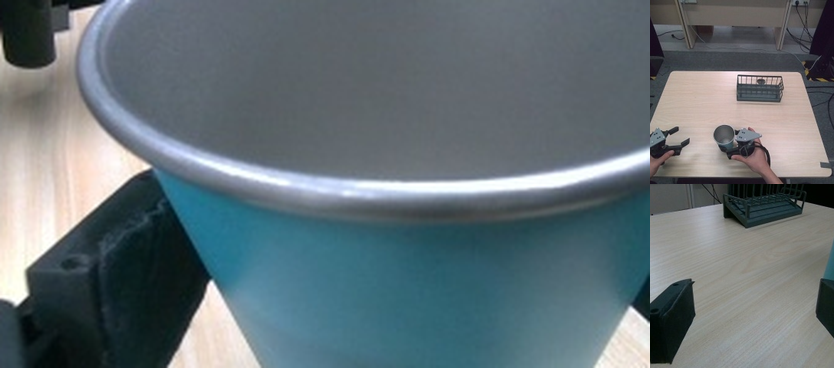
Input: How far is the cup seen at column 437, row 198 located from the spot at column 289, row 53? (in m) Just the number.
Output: 0.060
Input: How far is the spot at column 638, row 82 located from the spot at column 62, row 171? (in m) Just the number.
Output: 0.232
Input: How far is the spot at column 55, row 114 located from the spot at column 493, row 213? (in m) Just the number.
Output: 0.286
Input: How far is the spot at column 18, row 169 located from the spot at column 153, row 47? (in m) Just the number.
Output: 0.210
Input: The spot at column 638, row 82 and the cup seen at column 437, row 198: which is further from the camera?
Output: spot at column 638, row 82
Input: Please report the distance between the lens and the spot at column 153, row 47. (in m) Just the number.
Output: 0.069
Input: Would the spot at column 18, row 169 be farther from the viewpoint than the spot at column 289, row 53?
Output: Yes.
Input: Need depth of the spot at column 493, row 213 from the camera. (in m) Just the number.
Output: 0.036
